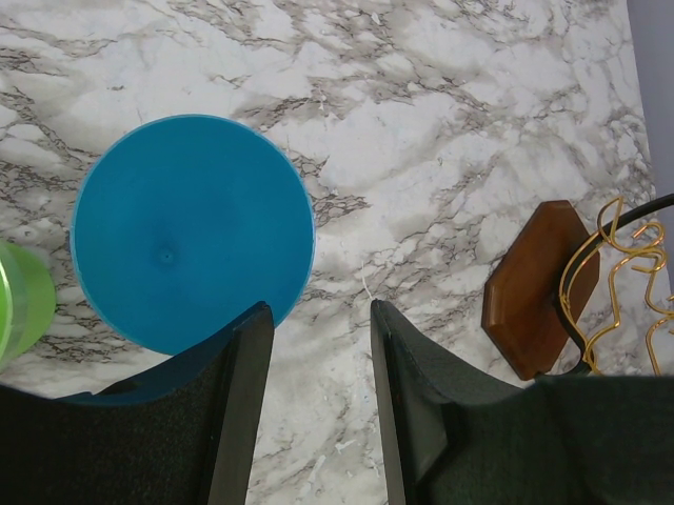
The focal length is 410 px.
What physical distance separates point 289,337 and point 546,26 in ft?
1.72

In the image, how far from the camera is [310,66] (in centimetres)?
35.6

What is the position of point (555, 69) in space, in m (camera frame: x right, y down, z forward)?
(0.283, -0.248, 0.539)

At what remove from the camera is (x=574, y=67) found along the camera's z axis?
56.2 cm

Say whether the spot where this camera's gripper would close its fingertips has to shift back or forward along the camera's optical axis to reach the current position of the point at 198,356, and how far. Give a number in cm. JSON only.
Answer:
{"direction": "back", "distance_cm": 5.6}

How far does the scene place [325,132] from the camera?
1.179 ft

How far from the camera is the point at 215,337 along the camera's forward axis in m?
0.10

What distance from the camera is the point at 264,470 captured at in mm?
311

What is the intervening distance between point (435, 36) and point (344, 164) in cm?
19.3

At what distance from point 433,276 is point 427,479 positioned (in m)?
0.35

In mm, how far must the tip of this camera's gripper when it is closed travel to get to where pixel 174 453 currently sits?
91

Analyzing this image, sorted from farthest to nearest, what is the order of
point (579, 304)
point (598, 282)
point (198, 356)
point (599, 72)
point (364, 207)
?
point (599, 72)
point (598, 282)
point (579, 304)
point (364, 207)
point (198, 356)

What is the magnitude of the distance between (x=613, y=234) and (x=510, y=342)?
15.3 centimetres

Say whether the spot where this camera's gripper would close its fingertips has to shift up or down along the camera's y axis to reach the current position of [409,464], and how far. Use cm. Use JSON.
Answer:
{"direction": "down", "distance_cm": 1.9}

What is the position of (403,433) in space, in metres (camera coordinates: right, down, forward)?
(0.012, 0.034, 0.079)

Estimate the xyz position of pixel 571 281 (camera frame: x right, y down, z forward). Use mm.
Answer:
(266, 27, 473)

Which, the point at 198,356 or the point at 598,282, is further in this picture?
the point at 598,282

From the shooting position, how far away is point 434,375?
8.0 centimetres

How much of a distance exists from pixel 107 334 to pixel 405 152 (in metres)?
0.30

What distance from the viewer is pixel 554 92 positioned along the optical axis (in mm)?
534

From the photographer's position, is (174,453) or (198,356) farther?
(198,356)

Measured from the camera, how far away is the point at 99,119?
274 mm

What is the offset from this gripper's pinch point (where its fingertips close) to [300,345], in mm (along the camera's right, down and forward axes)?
(-25, 52, 184)

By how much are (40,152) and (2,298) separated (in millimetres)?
188

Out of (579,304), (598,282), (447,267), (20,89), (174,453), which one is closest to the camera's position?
(174,453)

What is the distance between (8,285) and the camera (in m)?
0.12

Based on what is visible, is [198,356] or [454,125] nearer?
[198,356]
